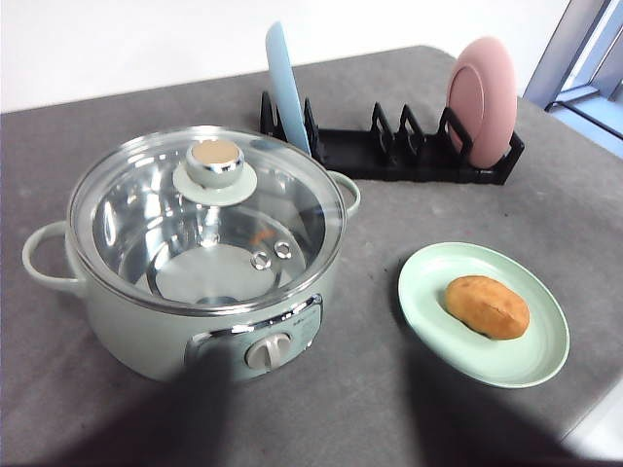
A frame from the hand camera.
If the two vertical halves of the frame changed places, would the potato be found to the left of the centre line?
Answer: yes
To find the potato in a copy of this photo rotated 180 degrees, should you look on the left or right?
Answer: left
